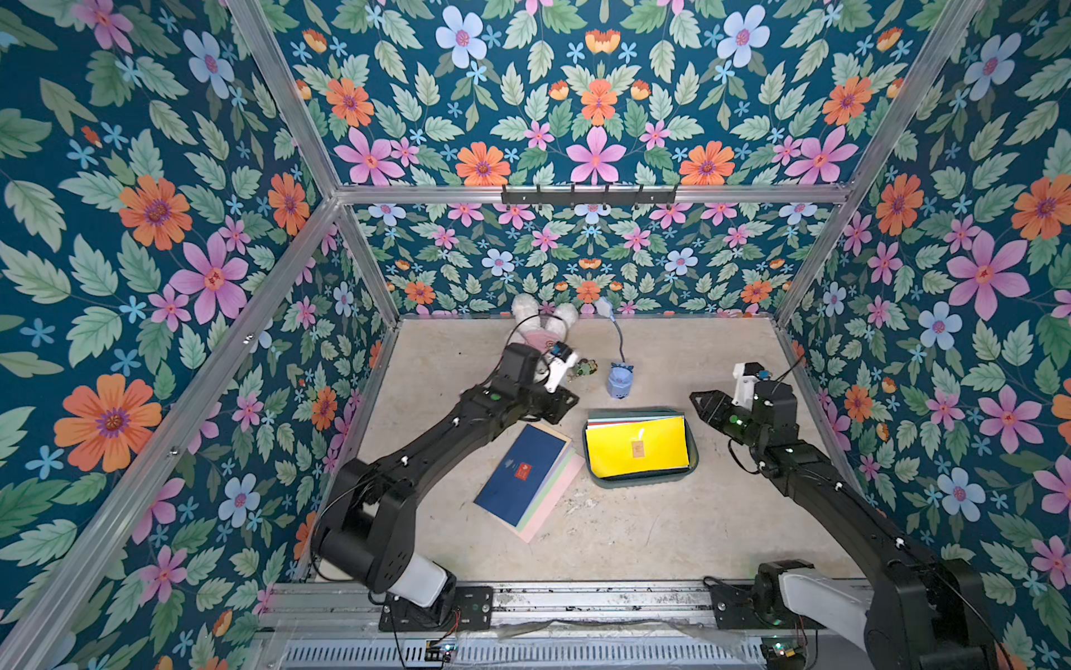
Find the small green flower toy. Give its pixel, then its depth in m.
(587, 368), 1.086 m
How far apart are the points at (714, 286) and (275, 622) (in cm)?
126.0
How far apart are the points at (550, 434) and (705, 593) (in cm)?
44.7
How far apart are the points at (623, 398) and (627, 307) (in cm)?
32.9
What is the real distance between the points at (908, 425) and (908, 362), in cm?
12.7
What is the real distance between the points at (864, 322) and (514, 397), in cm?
82.3
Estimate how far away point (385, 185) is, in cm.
93.9
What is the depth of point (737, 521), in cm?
85.6
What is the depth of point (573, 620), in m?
0.741
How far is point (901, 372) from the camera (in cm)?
83.9
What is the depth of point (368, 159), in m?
0.899
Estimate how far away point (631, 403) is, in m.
1.046
